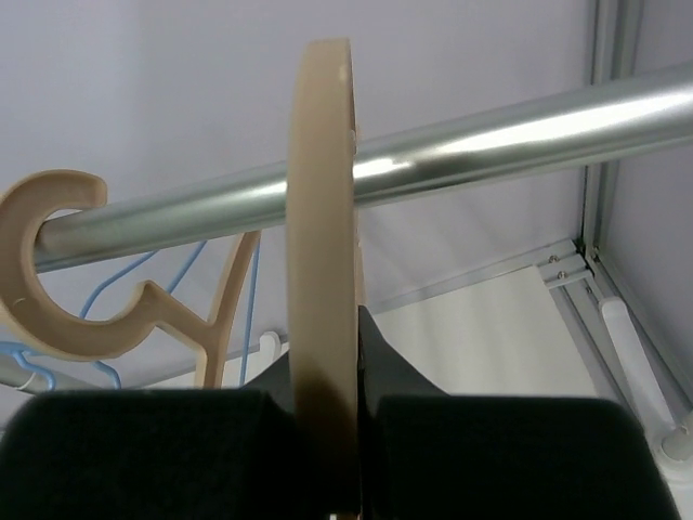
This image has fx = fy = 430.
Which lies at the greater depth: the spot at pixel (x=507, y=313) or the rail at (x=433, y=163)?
spot at pixel (x=507, y=313)
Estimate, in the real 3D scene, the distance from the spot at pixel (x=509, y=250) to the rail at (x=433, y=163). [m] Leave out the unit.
0.580
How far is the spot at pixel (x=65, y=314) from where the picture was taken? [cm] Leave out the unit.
15.7
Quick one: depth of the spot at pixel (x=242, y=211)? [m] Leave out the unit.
0.141
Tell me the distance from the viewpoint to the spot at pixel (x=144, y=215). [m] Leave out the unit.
0.148
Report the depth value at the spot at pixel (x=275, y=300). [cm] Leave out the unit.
65.7
